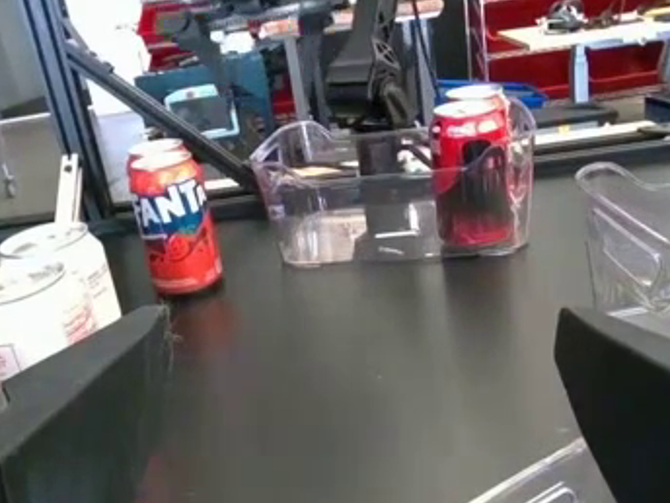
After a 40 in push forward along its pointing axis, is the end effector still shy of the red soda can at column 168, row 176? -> nope
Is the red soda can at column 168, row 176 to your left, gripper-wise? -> yep
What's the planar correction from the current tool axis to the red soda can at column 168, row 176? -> left: 5.1 in / down: 3.9 in
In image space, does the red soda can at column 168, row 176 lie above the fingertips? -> yep
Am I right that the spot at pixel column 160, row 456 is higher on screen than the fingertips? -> nope
